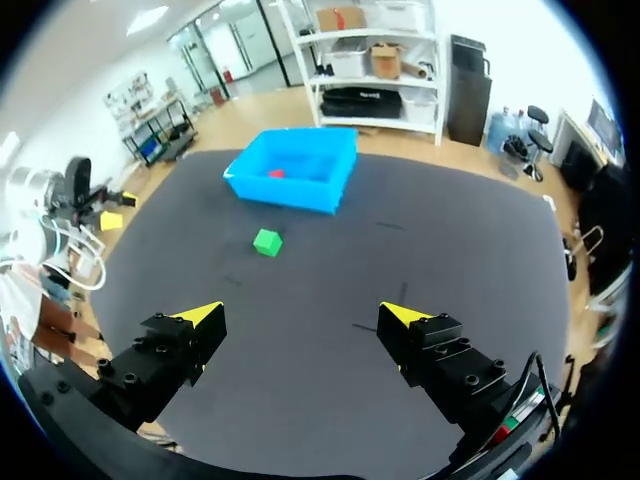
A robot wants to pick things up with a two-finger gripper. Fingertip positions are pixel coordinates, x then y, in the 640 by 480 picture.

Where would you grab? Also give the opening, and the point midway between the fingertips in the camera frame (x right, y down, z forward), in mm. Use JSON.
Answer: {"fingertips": [[249, 243], [291, 247]], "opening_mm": 79, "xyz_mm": [-64, 19, 342]}

